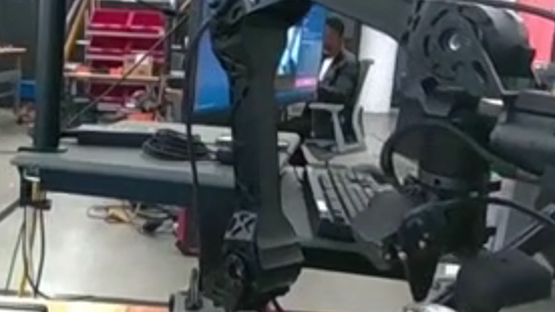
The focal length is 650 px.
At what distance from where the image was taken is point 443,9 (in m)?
0.54

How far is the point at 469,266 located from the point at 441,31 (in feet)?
0.61

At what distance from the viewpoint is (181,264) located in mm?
3411

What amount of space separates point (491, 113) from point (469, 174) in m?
0.05

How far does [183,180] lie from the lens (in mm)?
1058

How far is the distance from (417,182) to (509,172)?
0.08m

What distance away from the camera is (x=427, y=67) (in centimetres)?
54.5

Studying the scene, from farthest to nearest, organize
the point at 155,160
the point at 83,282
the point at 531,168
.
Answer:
the point at 83,282 → the point at 155,160 → the point at 531,168

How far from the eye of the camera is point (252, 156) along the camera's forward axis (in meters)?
0.69

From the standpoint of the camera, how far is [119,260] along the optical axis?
337.6 centimetres

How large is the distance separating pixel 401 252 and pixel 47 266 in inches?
115.53

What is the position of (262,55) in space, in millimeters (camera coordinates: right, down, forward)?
(-18, -101, 687)

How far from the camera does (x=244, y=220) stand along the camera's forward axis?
693 millimetres

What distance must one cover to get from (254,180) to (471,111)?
0.786 feet

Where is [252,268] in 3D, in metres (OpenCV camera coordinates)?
(-0.028, 0.119, 0.682)

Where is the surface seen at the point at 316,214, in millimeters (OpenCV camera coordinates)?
(60, 97, 1089)

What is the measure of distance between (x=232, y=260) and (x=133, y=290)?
2.45 meters

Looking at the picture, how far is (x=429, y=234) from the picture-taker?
0.56 meters

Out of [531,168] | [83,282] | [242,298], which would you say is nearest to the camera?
[531,168]

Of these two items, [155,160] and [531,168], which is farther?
[155,160]

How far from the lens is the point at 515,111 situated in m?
0.52

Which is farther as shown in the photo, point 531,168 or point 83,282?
point 83,282

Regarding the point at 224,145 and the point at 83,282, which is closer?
the point at 224,145
